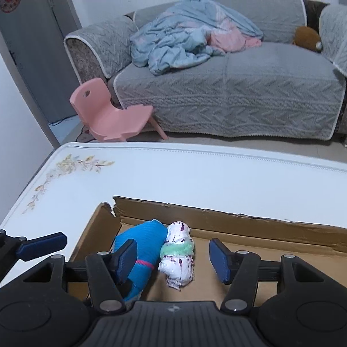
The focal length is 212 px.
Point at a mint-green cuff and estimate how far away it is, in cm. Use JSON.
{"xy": [178, 251], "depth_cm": 21.3}
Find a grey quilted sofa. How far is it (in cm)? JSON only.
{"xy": [231, 94], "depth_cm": 85.8}
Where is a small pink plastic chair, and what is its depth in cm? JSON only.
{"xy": [109, 113], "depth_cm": 102.6}
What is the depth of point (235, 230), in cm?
22.7
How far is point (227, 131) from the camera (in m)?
1.03
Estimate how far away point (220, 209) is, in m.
0.28
